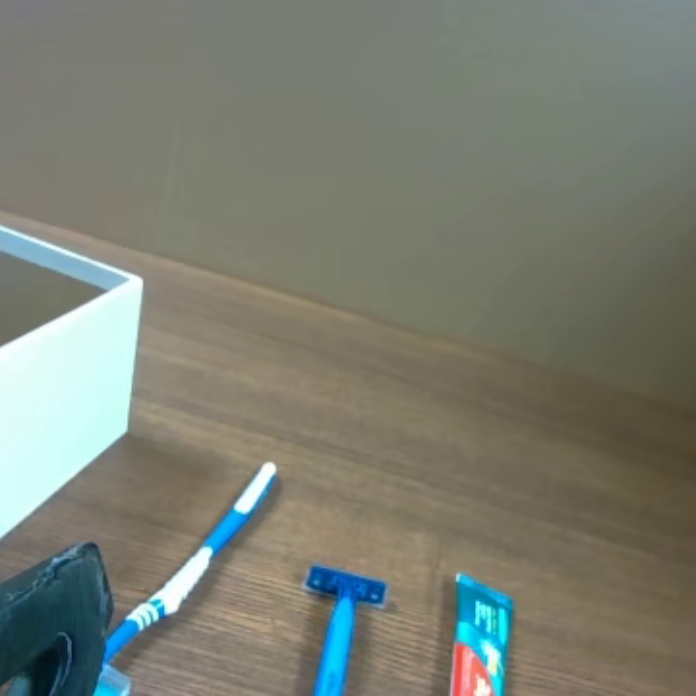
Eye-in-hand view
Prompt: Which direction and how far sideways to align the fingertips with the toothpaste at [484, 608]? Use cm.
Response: Right: 3 centimeters

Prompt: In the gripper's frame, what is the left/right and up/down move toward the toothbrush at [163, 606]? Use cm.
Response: Left: 11 centimeters / down: 14 centimeters

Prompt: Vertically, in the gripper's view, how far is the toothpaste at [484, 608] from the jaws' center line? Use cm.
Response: Down: 19 centimeters

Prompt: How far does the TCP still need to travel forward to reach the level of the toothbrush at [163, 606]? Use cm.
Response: 13 centimeters

